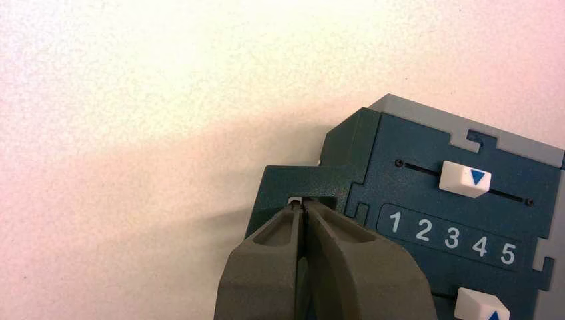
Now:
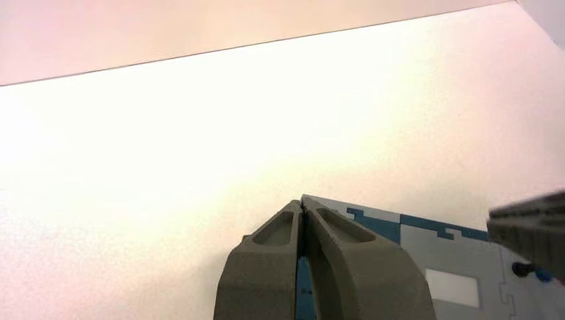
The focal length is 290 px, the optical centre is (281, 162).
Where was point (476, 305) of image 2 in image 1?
out of view
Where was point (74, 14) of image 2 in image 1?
out of view
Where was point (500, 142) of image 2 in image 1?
out of view
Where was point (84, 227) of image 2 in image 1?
out of view
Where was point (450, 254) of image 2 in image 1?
out of view
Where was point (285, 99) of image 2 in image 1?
out of view
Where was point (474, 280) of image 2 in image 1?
out of view
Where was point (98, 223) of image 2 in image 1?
[11, 95]
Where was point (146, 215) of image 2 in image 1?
[92, 90]
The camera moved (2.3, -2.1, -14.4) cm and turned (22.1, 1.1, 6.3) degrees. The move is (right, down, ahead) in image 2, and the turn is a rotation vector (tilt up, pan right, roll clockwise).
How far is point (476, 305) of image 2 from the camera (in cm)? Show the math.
Same point in image 1: out of view, so can't triangulate
Depth ~ 26.1 cm
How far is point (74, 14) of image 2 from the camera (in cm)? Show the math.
Same point in image 1: out of view, so can't triangulate
Depth ~ 36.5 cm
